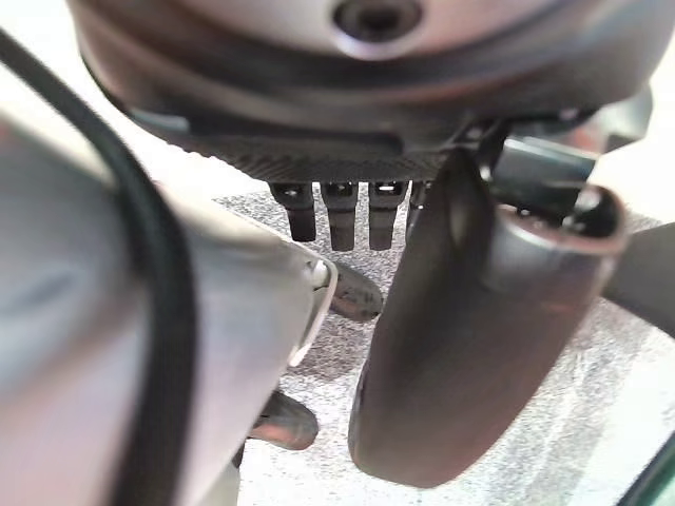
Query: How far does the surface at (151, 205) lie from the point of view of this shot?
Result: about 8.5 cm
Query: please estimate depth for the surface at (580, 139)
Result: about 5.0 cm
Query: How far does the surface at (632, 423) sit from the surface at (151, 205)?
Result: about 80.2 cm
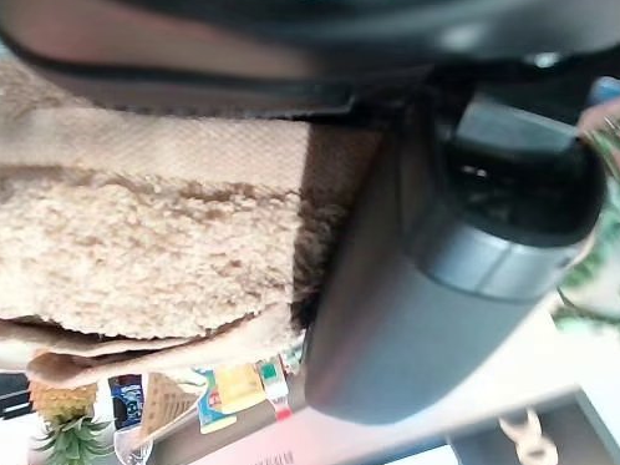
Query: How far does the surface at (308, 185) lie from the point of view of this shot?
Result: about 7.4 cm
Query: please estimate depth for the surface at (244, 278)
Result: about 7.7 cm
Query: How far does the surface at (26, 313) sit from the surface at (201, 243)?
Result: about 4.4 cm
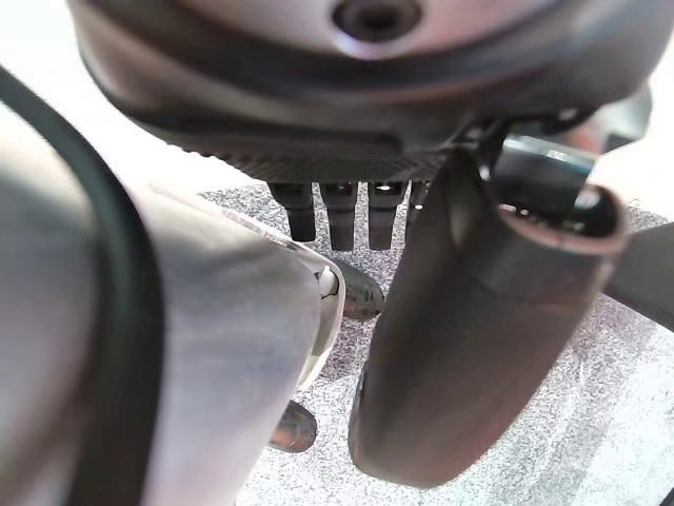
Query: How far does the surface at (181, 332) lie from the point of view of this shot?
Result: about 7.8 cm
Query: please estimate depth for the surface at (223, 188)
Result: about 49.6 cm
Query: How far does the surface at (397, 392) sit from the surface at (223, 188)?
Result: about 48.7 cm
